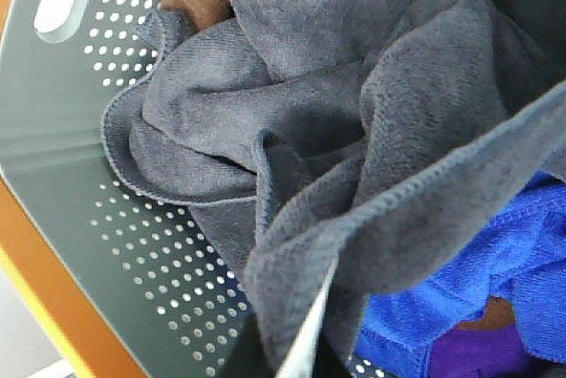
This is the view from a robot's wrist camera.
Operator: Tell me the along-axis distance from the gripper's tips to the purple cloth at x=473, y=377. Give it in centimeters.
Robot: 18.5
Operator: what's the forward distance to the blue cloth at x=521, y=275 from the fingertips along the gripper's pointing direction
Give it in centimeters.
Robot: 15.0
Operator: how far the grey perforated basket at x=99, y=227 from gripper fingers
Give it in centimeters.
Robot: 22.2
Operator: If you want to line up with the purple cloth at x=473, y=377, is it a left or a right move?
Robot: right
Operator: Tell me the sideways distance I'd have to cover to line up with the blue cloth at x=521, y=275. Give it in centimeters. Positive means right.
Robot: 11.8
